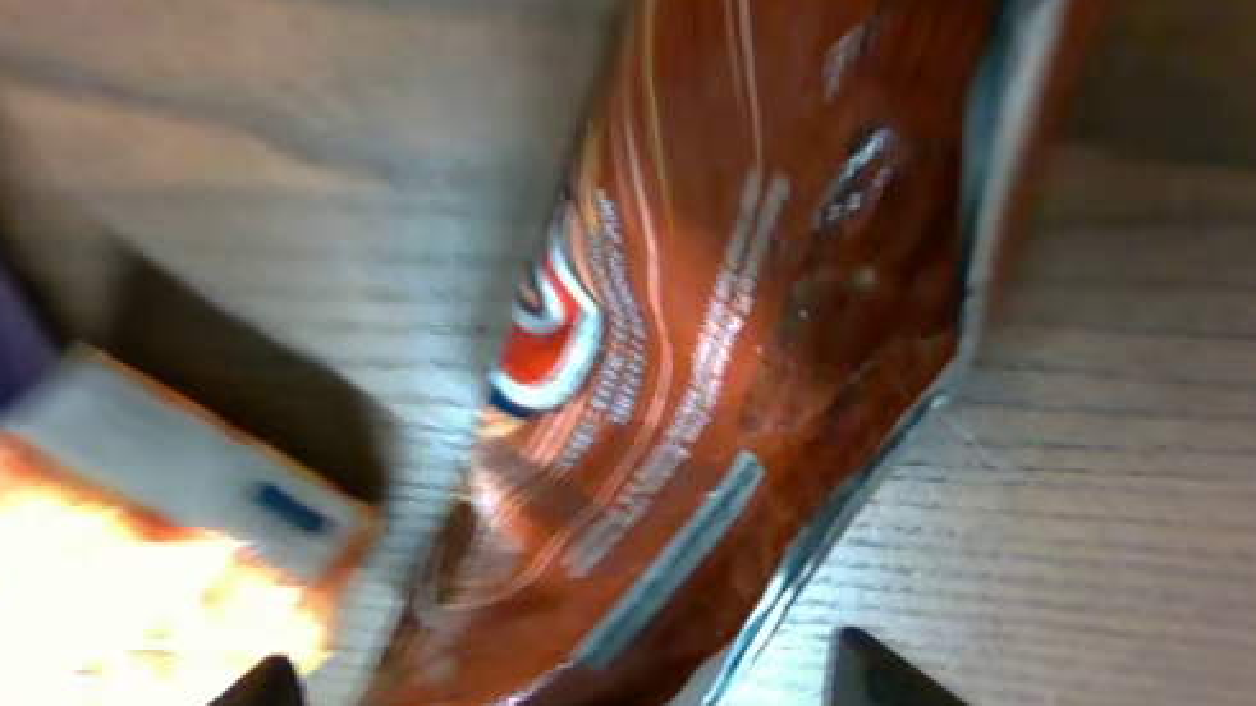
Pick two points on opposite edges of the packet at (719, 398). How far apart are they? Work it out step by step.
Physical span: about 4.9 cm
Endpoints: (514, 315), (884, 465)
Apparent span = sqrt((884 - 514)^2 + (465 - 315)^2) = 399 px
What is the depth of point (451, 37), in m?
0.095
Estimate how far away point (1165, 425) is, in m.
0.099
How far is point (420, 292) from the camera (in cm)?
11.3
